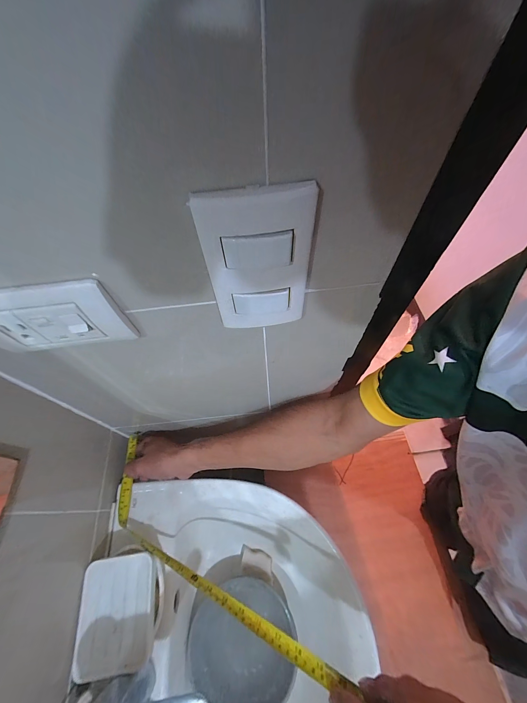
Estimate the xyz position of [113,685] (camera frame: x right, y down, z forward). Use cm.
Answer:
(-17.5, 38.9, 29.9)

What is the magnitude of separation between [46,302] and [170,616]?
0.484 meters

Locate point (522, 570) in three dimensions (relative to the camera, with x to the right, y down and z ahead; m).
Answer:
(0.296, 0.251, 0.303)

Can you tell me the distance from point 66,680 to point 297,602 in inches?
13.47

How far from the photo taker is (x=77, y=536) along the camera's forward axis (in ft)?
1.288

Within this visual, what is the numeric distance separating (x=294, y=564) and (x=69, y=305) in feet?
1.777

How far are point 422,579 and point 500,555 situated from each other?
0.413m

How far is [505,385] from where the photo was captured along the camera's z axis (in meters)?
0.220

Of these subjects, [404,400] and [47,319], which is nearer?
[47,319]

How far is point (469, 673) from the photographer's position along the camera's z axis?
20.83 inches

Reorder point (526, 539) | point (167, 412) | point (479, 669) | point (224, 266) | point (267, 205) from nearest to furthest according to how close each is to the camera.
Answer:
point (267, 205) < point (224, 266) < point (526, 539) < point (167, 412) < point (479, 669)

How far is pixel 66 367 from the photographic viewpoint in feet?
0.934

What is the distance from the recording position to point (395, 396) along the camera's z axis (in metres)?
0.286

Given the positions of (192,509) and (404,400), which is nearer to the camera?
(404,400)

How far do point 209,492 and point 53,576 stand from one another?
9.06 inches

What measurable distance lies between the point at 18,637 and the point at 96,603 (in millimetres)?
78

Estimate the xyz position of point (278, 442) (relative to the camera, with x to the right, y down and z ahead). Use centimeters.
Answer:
(2.0, 13.1, 38.2)

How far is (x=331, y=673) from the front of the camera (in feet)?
0.904

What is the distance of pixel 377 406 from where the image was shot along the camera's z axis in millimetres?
297

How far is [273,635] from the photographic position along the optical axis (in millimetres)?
306

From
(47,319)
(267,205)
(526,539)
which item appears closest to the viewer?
(267,205)

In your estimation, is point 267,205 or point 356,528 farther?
point 356,528

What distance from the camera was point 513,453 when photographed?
0.867ft
